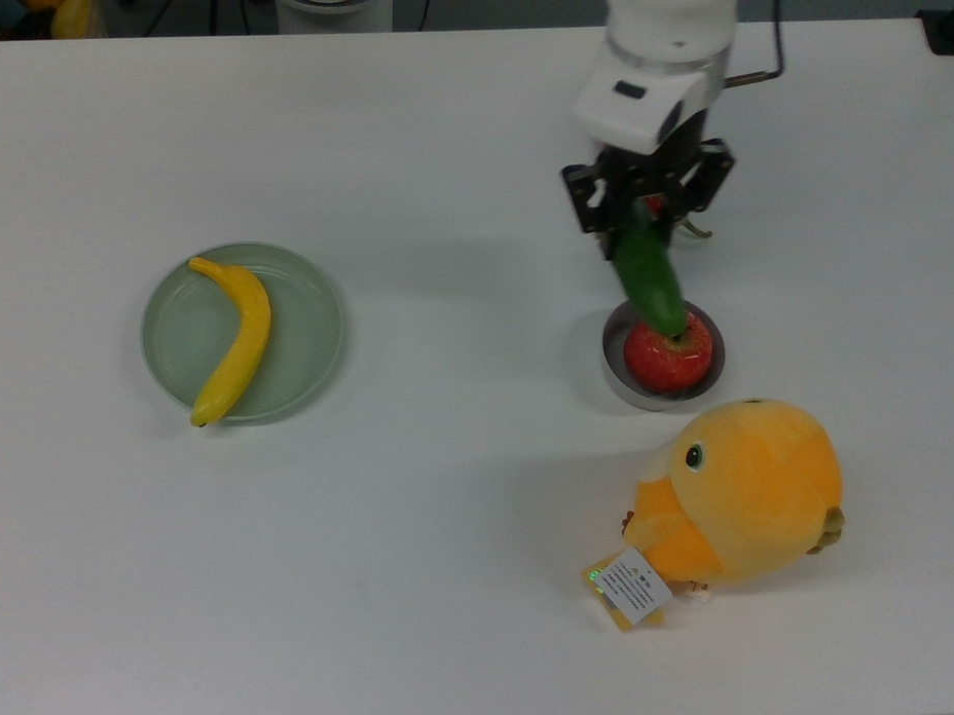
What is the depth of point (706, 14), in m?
0.597
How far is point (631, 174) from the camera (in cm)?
73.8
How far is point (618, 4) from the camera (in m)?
0.625
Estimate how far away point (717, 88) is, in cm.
65.8
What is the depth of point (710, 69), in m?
0.633
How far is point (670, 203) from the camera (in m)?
0.767
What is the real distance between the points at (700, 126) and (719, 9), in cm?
10.7
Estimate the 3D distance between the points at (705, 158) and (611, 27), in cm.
16.3
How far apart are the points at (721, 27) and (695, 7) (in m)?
0.032
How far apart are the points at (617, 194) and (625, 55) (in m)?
0.158
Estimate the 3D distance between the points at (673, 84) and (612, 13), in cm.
6.8
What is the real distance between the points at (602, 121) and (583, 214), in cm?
14.3
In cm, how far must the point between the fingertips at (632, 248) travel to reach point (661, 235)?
2.9
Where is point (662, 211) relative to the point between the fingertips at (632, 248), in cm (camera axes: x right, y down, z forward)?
1.9, -2.9, -2.7
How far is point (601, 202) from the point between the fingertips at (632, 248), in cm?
6.4
